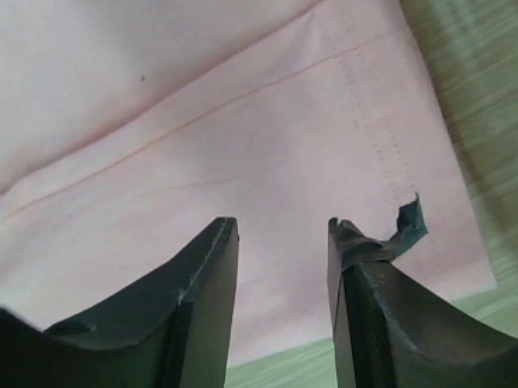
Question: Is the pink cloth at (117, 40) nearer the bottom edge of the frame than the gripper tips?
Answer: no

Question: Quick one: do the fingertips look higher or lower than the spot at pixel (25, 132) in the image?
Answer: lower

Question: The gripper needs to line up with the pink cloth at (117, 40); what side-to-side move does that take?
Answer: left 5.8 cm

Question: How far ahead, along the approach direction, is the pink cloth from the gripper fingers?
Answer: 7.5 cm

